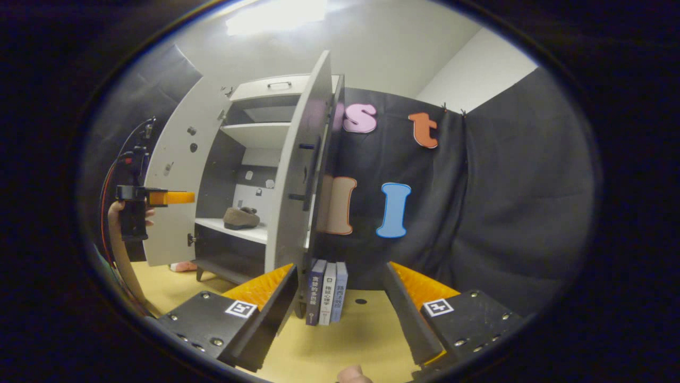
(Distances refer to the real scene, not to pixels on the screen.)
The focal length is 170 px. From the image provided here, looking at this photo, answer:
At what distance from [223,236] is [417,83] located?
254.5 cm

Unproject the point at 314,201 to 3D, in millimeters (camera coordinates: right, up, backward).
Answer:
(-77, -18, -485)

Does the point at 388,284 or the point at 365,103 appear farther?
the point at 365,103

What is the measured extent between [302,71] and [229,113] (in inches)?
53.44

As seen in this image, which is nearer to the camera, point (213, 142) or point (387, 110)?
point (213, 142)

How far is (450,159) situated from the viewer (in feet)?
2.693

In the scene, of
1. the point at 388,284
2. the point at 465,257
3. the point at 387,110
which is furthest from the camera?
the point at 387,110

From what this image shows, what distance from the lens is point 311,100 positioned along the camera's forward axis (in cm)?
29.3

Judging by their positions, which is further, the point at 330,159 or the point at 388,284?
the point at 330,159

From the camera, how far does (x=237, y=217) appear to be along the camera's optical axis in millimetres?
528

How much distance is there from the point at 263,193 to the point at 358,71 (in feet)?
6.061

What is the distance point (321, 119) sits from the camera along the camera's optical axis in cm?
42.5

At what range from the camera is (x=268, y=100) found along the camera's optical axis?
0.587 meters

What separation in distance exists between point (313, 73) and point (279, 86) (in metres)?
0.402

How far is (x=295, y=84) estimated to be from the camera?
555 mm

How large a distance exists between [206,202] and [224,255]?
11.46 inches

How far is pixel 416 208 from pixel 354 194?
34.2 cm

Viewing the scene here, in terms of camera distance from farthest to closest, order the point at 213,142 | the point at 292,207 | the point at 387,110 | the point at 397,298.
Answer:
the point at 387,110 > the point at 213,142 > the point at 292,207 > the point at 397,298

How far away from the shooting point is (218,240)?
0.631 meters

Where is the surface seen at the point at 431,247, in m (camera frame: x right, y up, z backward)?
(0.495, -0.324, -0.808)

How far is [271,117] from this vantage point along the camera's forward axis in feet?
2.480

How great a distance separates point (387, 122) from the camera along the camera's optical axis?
2.851 ft

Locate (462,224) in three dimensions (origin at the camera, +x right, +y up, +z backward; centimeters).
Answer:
(68.8, -18.5, -77.4)
